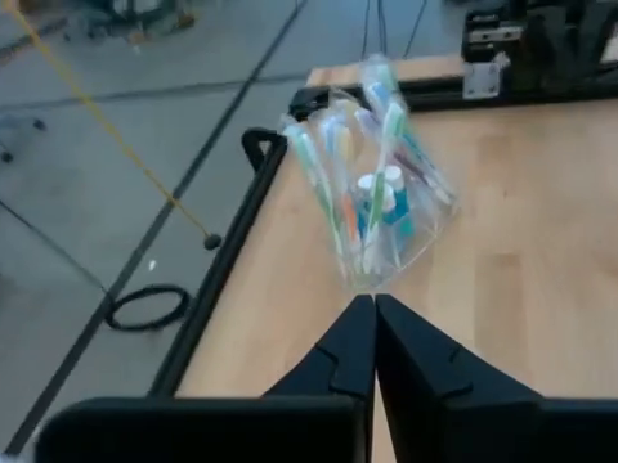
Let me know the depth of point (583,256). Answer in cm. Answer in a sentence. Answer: Point (583,256) appears at a camera distance of 41.9 cm.
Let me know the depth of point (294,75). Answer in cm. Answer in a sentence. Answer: Point (294,75) appears at a camera distance of 273.5 cm.
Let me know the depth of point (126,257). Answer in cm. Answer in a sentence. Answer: Point (126,257) appears at a camera distance of 197.0 cm.
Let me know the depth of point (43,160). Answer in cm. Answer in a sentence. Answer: Point (43,160) appears at a camera distance of 289.2 cm.
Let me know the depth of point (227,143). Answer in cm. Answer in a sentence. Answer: Point (227,143) appears at a camera distance of 239.1 cm.
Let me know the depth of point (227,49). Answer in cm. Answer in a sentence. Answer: Point (227,49) appears at a camera distance of 333.4 cm.
